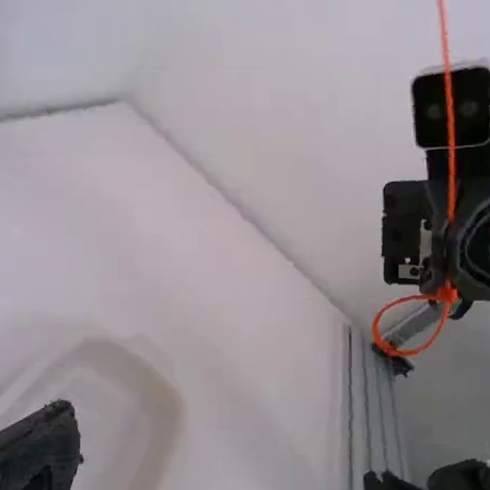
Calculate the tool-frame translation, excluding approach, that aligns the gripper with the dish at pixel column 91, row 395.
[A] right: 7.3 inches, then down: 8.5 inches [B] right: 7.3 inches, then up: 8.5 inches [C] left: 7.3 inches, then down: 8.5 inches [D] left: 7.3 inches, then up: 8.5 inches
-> C
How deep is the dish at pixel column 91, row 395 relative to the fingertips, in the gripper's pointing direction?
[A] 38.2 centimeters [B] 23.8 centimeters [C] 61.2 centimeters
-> B
